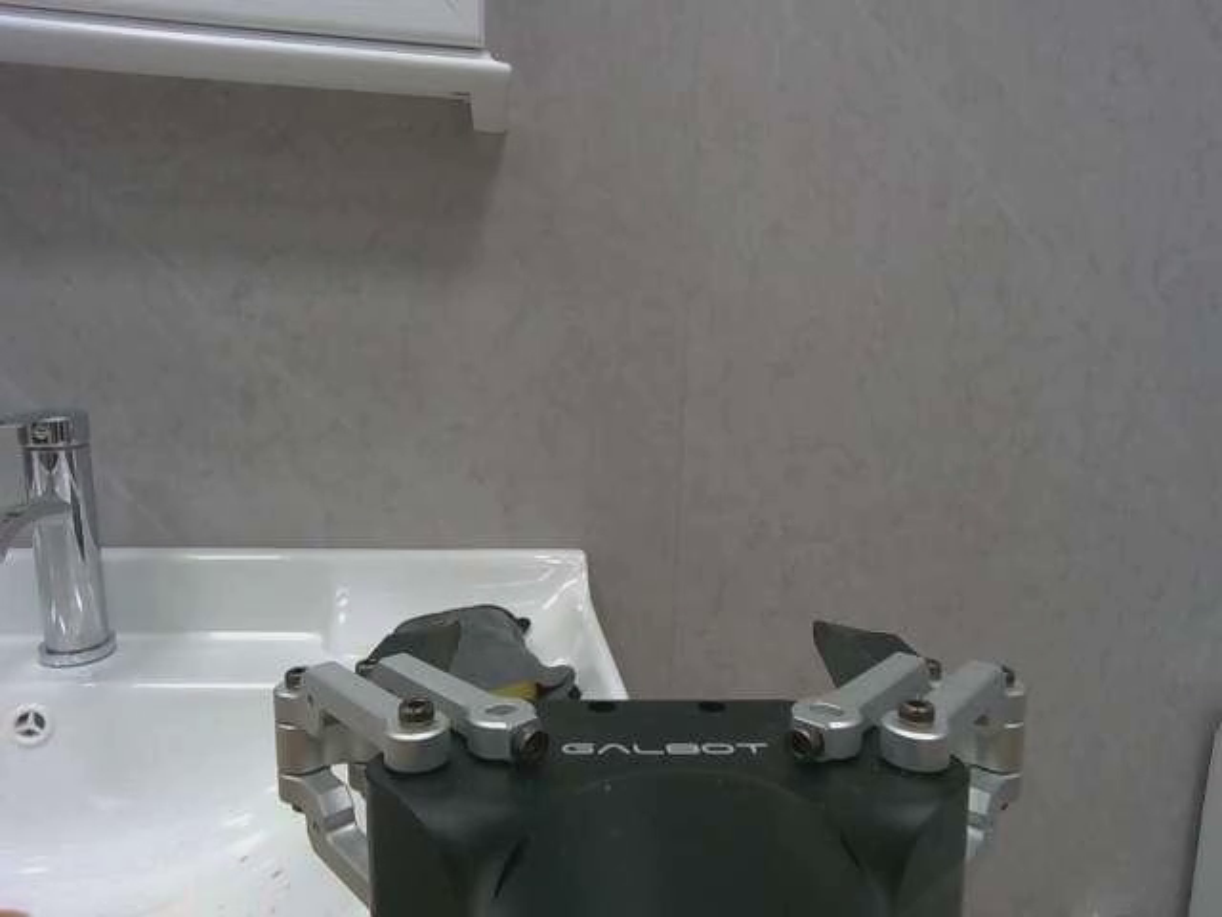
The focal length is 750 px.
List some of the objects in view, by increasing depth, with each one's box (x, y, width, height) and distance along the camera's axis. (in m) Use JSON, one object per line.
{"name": "white cabinet", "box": [0, 0, 512, 132], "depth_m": 0.520}
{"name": "white ceramic sink", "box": [0, 550, 624, 367], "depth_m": 0.532}
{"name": "chrome faucet", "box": [0, 409, 116, 258], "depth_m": 0.538}

